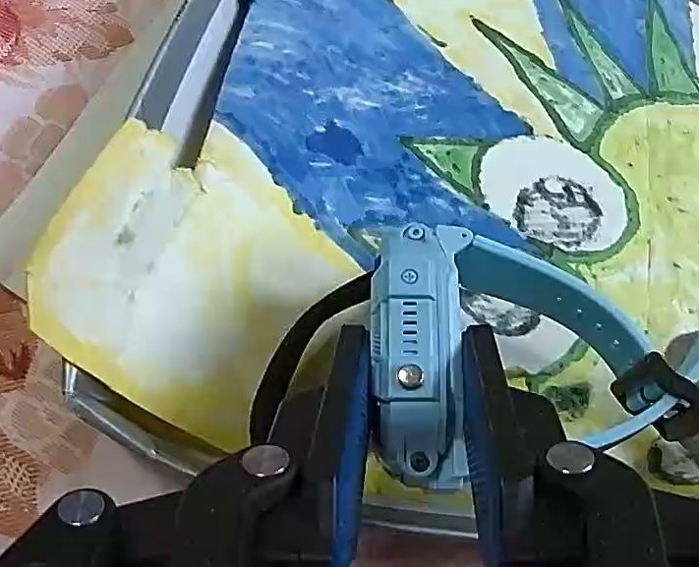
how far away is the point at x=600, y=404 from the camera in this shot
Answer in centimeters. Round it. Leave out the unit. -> 16
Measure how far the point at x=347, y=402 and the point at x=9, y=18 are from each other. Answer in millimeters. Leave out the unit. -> 196
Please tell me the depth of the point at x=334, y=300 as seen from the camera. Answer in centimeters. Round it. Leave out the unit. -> 15
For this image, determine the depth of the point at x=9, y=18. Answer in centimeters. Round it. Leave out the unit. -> 19
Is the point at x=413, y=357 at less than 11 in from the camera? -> yes
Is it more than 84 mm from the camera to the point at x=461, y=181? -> yes
